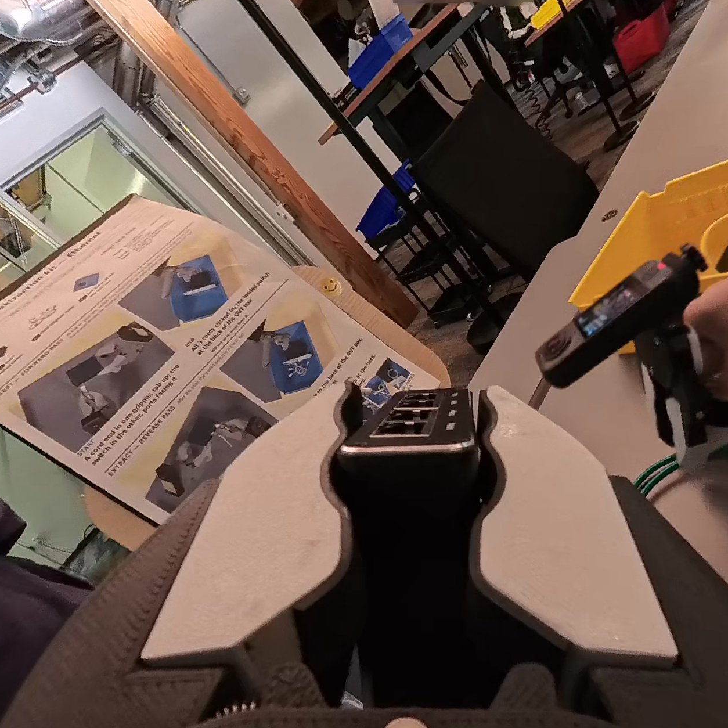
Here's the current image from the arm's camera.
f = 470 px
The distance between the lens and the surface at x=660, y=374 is 13.1 in.
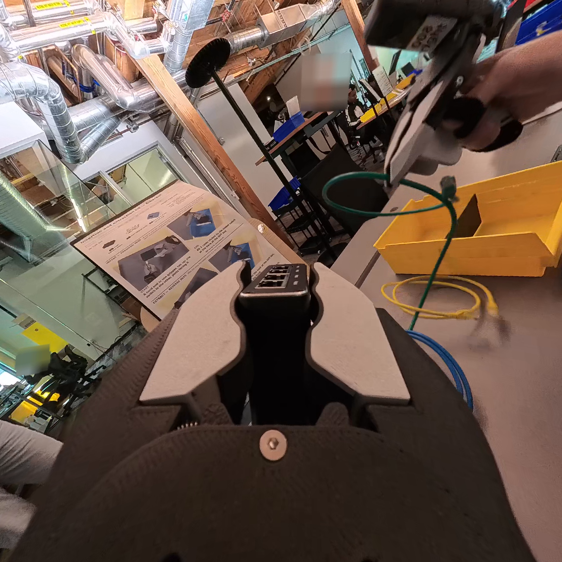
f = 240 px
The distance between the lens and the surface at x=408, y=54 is 182.2 in.
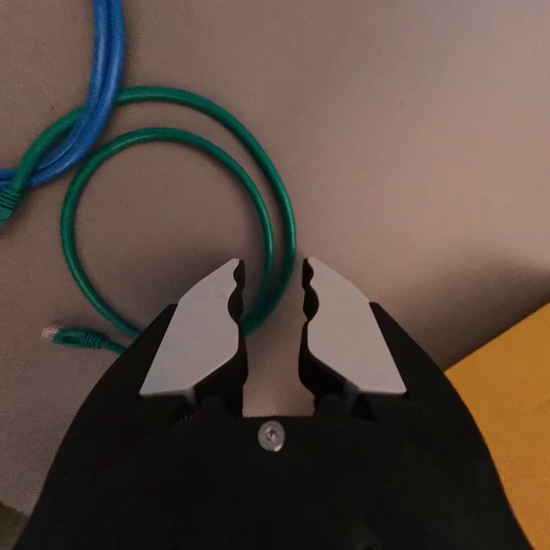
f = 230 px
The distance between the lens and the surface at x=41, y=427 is 8.0 in.
